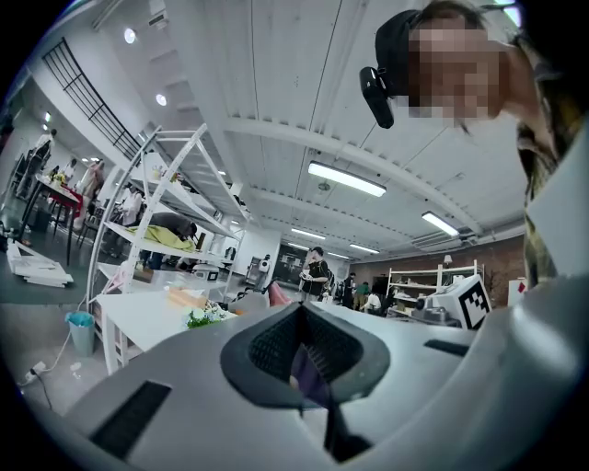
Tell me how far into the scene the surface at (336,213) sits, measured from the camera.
The surface at (336,213) is at a depth of 3.55 metres.

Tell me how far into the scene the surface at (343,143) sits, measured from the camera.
The surface at (343,143) is at a depth of 1.61 metres.

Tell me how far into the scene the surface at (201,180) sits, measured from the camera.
The surface at (201,180) is at a depth of 1.46 metres.

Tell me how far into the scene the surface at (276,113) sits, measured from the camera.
The surface at (276,113) is at a depth of 1.46 metres.

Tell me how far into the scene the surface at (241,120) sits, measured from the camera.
The surface at (241,120) is at a depth of 1.58 metres.

